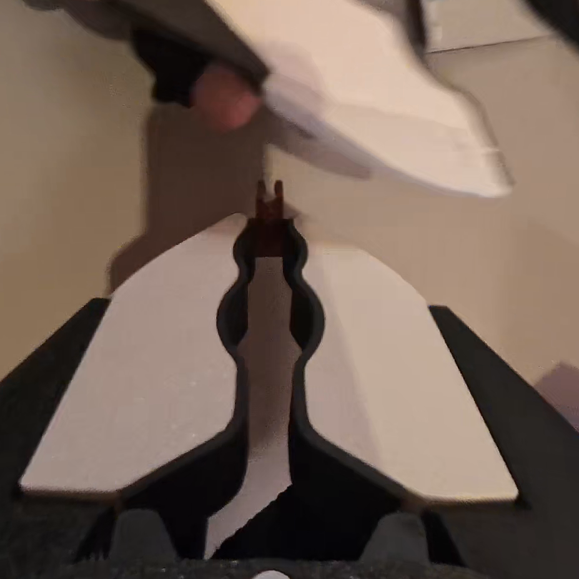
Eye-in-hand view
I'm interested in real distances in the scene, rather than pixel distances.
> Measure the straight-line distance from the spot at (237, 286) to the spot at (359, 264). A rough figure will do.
3 centimeters.
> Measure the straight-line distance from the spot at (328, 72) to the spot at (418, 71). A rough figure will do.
2 centimeters.
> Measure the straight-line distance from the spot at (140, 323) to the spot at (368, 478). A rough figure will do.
5 centimeters.
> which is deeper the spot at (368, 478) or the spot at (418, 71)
The spot at (418, 71).
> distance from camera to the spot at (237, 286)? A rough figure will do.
10 centimeters.
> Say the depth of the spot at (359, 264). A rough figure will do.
11 centimeters.
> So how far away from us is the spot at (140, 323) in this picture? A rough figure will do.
9 centimeters.
